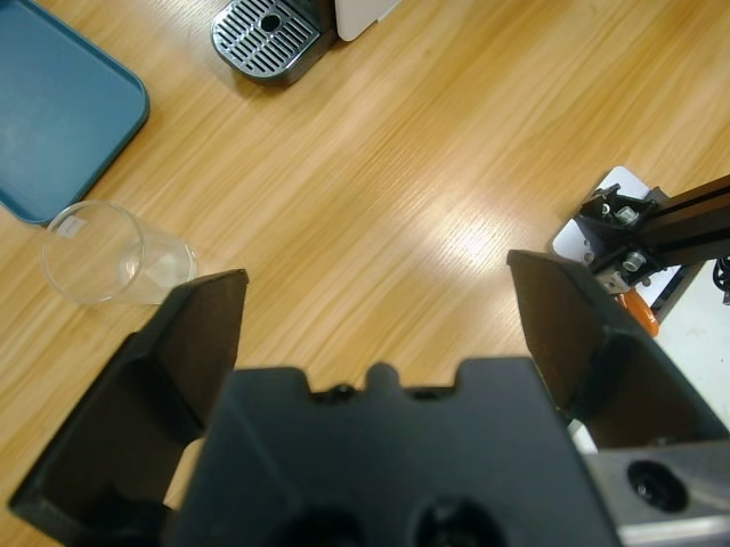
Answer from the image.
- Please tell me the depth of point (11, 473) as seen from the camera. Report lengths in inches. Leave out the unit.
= 11.7
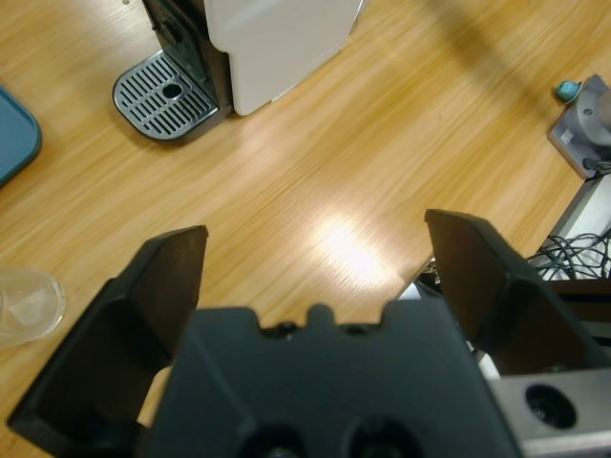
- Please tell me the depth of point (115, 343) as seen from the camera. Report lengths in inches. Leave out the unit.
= 2.8
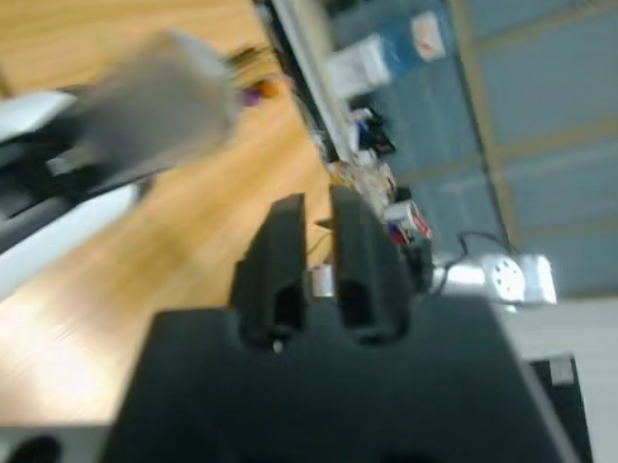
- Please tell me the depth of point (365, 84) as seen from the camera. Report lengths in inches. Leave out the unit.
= 92.5
